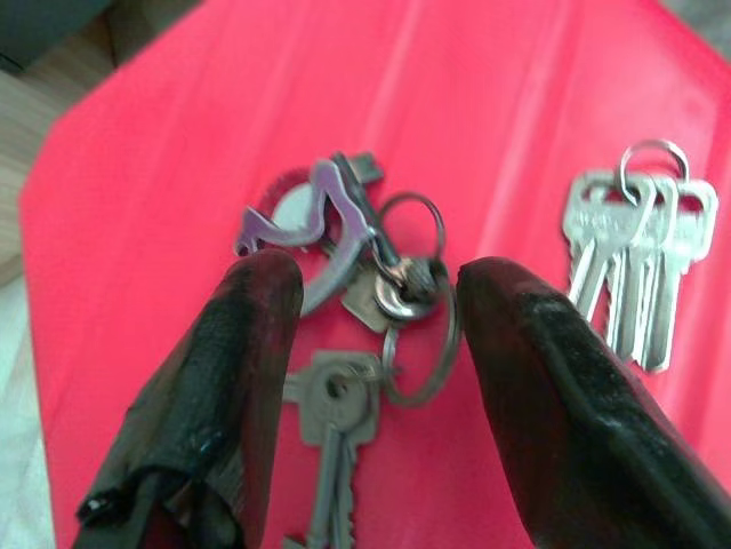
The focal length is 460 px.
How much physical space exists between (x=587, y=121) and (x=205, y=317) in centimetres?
11.2

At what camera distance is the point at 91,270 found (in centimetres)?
18.8

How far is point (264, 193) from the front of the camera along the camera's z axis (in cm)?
15.9

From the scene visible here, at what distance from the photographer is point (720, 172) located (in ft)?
0.35

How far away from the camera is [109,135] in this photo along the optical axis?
210 millimetres

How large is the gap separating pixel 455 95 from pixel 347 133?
1.45 inches

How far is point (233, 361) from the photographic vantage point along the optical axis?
0.06 metres

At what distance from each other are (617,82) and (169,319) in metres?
0.16

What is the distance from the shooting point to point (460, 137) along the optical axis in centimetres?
13.7

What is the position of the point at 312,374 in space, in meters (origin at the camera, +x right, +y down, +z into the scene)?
(-0.013, 0.028, 0.126)

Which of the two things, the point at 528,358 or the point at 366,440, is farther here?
the point at 366,440

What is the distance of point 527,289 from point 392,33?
11.7 centimetres

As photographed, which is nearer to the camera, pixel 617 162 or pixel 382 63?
pixel 617 162

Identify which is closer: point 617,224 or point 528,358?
point 528,358

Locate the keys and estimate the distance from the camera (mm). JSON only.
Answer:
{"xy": [366, 297], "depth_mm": 128}

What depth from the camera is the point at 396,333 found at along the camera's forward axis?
123 millimetres

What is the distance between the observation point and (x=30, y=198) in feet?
0.73

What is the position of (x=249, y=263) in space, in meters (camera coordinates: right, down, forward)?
(-0.023, -0.002, 0.093)
